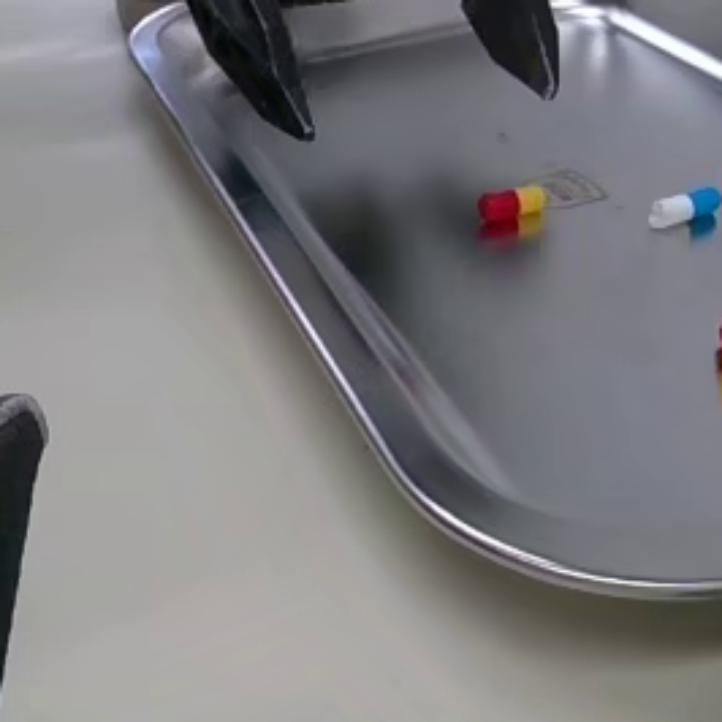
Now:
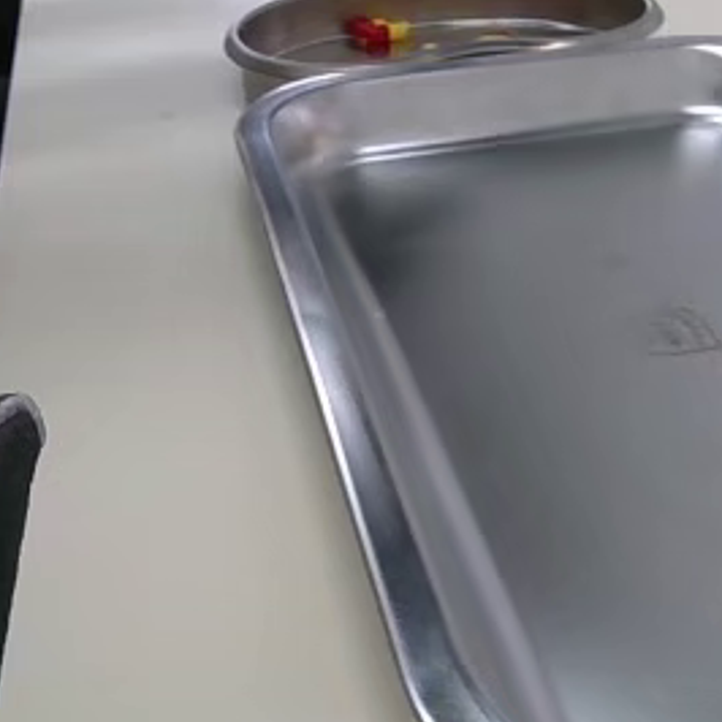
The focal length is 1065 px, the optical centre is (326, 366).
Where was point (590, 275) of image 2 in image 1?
[481, 151]
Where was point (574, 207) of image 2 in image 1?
[455, 97]
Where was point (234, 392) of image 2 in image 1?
[172, 282]
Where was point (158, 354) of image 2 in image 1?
[91, 259]
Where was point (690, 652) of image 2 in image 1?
[623, 434]
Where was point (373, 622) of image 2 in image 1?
[343, 449]
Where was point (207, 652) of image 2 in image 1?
[198, 493]
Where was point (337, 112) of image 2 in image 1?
hidden
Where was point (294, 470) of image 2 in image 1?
[244, 339]
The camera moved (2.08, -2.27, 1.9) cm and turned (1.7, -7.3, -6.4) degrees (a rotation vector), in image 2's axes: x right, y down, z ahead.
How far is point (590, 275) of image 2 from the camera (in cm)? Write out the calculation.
Match in image 1: (481, 151)
Lens distortion: small
With the camera's turn undone = (481, 151) rotated by (-1.7, 7.3, 6.4) degrees = (644, 205)
Shift in y = 205 - 275 = -70 px
Pixels from centre = 205 - 366 = -161 px
Depth = (focal length * move down - pixels from centre * move ahead) / shift = (1065 * (-2.27) - (-161) * 1.9) / (-70) = (-2417.55 - (-305.9)) / (-70) = -2111.65 / (-70) = 30.2 cm
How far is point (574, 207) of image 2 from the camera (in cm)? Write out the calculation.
Match in image 1: (455, 97)
Lens distortion: small
With the camera's turn undone = (455, 97) rotated by (-1.7, 7.3, 6.4) degrees = (622, 148)
Shift in y = 148 - 207 = -59 px
Pixels from centre = 148 - 366 = -218 px
Depth = (focal length * move down - pixels from centre * move ahead) / shift = (1065 * (-2.27) - (-218) * 1.9) / (-59) = (-2417.55 - (-414.2)) / (-59) = -2003.35 / (-59) = 34.0 cm
